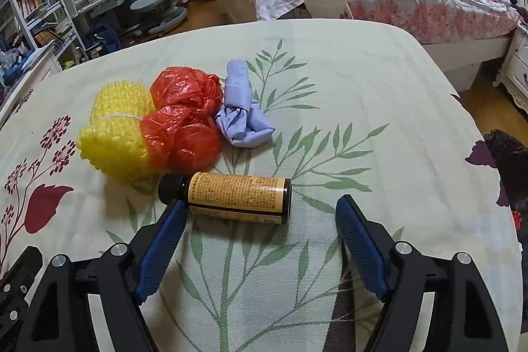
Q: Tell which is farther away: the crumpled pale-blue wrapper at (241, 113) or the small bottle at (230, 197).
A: crumpled pale-blue wrapper
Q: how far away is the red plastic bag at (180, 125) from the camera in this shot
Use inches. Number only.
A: 5.0
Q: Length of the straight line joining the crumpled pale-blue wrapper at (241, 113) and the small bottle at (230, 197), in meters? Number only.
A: 0.058
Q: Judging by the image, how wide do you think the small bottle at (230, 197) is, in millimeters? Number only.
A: 22
